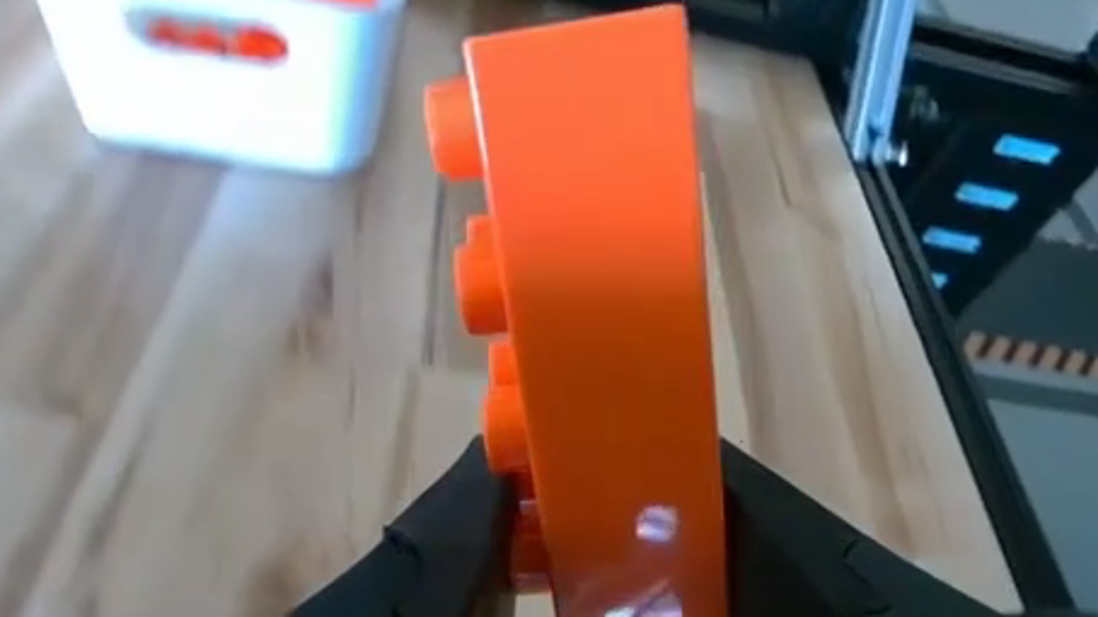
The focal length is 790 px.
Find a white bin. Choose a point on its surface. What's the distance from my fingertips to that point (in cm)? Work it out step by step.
Where the fingertips would meet: pixel (605, 480), depth ~ 11.0 cm
White bin: pixel (281, 114), depth ~ 31.7 cm
Forward = object depth - fingertip depth = 31.7 - 11.0 = 20.7 cm
Right of the fingertips ~ -11.2 cm
Down from the fingertips ~ -11.2 cm
Distance = sqrt(forward**2 + right**2 + down**2) = sqrt(20.7**2 + (-11.2)**2 + (-11.2)**2) = 26.1 cm
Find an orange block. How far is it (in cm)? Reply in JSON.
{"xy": [562, 122], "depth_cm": 7.3}
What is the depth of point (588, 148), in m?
0.074
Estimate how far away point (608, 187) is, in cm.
7.5
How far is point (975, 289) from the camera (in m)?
0.654
